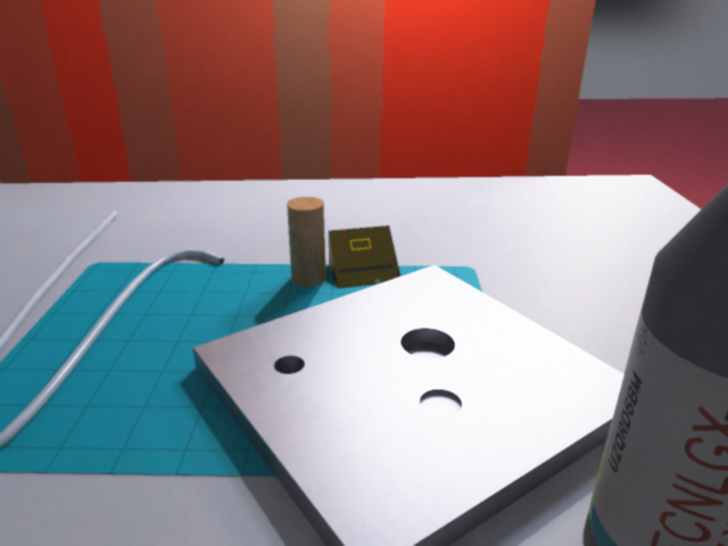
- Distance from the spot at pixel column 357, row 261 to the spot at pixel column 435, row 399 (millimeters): 174
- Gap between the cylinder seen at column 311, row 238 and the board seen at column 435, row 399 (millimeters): 48
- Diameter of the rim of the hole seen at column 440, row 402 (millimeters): 23
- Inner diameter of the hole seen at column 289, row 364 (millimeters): 18
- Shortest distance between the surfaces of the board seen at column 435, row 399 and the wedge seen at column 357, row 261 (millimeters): 14
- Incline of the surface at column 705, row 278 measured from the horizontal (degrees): 63
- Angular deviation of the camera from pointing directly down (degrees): 62
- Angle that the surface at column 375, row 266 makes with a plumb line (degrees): 55
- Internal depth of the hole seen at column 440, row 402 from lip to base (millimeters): 3
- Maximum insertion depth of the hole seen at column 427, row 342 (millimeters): 11
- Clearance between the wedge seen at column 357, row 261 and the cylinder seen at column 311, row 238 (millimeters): 6
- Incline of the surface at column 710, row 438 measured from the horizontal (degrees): 90
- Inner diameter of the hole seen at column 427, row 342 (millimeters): 35
